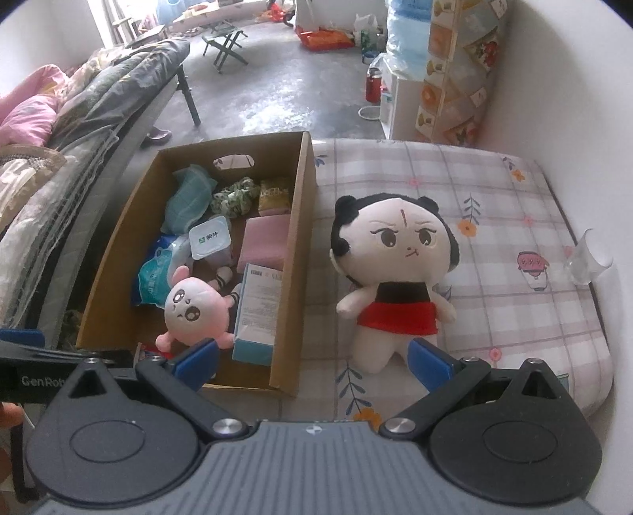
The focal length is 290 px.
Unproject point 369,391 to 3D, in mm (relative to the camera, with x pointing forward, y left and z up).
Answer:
(335, -67, -146)

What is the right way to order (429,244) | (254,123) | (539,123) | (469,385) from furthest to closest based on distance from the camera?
(254,123) > (539,123) > (429,244) > (469,385)

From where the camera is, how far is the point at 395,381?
33.6 centimetres

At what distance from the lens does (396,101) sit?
90.9cm

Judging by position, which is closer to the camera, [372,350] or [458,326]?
[372,350]

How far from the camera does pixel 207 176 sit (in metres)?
0.49

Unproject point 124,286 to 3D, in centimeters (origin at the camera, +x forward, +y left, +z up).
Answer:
(38.4, 28.9, -2.4)

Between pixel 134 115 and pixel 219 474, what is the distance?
118.5cm

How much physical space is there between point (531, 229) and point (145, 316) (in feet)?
2.21

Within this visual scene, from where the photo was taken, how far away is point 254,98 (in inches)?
57.23

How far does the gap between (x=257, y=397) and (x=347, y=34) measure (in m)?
2.47

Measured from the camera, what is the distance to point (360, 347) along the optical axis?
329 mm

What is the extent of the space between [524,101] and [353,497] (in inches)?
32.55

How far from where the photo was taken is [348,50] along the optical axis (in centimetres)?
174.8

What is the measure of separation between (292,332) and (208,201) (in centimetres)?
30.7

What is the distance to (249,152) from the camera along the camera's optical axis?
463 millimetres

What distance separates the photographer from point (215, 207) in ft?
1.60

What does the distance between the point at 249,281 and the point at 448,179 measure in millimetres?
391

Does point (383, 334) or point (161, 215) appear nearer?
point (383, 334)

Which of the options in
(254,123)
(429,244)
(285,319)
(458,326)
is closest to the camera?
(285,319)

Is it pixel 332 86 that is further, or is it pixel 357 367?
pixel 332 86

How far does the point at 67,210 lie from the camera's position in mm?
531

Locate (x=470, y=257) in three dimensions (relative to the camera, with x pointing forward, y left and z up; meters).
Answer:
(0.412, -0.240, 0.021)
